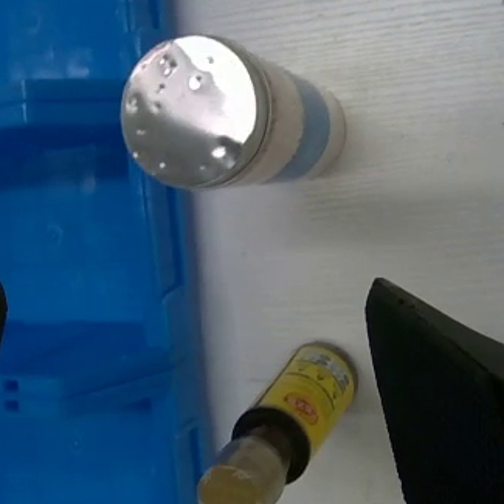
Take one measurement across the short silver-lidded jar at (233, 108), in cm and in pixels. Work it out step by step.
True size ≈ 5.0 cm
Endpoints: (233, 44), (233, 183)
Apparent size = 183 - 44 = 139 px
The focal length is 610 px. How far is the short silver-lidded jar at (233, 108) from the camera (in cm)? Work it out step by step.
Depth = focal length × true size / apparent size = 610 × 5.0 / 139 = 21.9 cm
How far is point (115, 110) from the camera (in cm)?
32.9
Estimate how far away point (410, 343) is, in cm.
11.6
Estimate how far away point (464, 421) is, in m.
0.092
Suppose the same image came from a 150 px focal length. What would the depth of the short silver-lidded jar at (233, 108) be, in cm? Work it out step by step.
Depth = focal length × true size / apparent size = 150 × 5.0 / 139 = 5.4 cm
